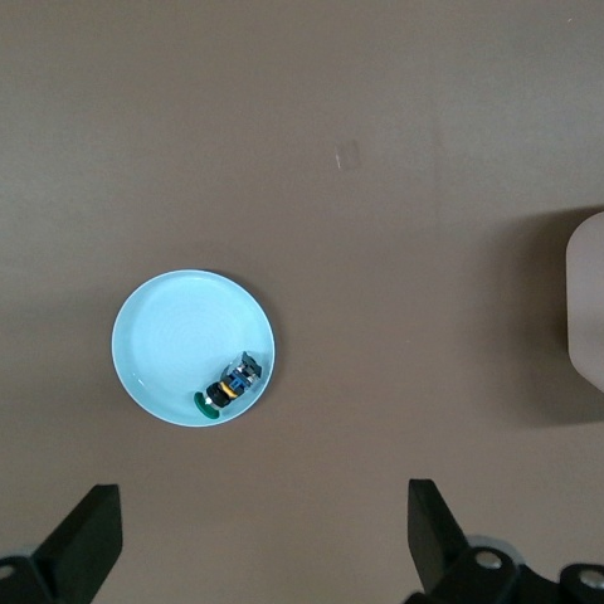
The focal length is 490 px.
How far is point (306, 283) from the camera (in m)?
0.555
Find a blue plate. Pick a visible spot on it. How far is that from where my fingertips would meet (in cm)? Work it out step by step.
Where the fingertips would meet: at (267, 491), depth ≈ 16.4 cm
Blue plate: at (186, 321), depth ≈ 56.0 cm
Forward = object depth − fingertip depth = 56.0 − 16.4 = 39.6 cm
Right of the fingertips ≈ -11.8 cm
Down from the fingertips ≈ -4.6 cm
Total distance = √(forward² + right² + down²) = √(39.6² + (-11.8)² + (-4.6)²) = 41.6 cm
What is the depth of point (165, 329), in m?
0.561
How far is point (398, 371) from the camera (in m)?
0.575
